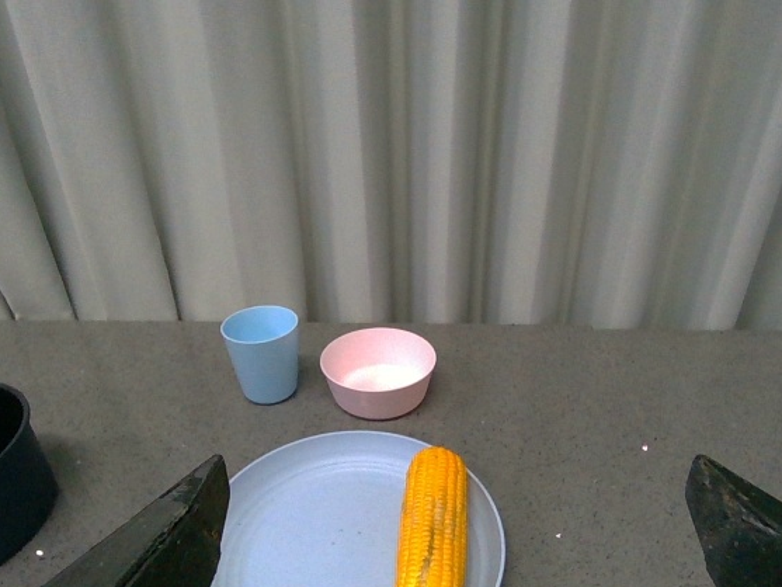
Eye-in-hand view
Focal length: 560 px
In this image, how far are the gripper's fingertips from the corn at pixel [428, 549]? A rough figure will do. Spell it out. -> twenty-nine centimetres
